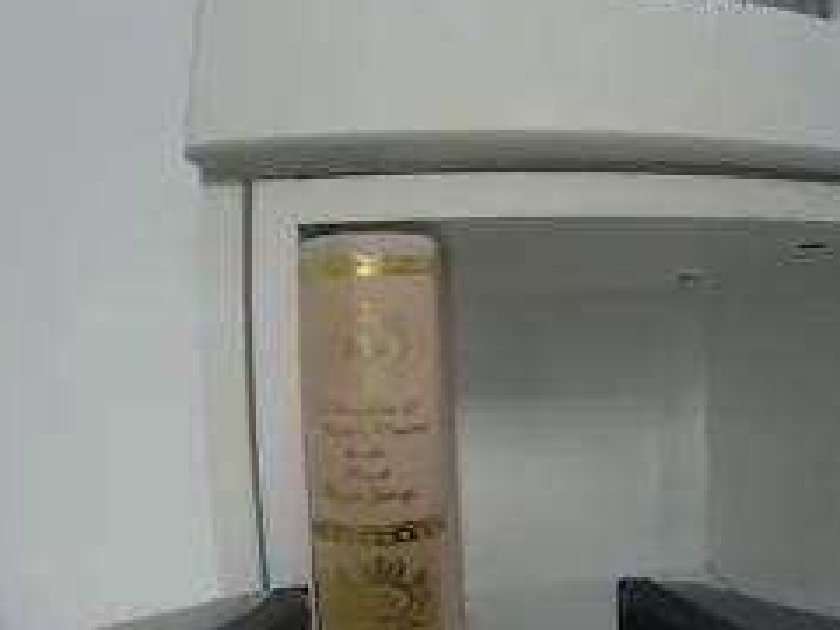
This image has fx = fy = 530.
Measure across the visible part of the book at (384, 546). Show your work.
Real size ≈ 4.6 cm
Opposite edges: (308, 551), (455, 542)
Size in the image = √((455 − 308)² + (551 − 542)²) = 147 px
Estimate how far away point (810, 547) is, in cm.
26.3
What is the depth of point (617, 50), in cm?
15.6
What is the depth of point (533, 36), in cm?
15.4
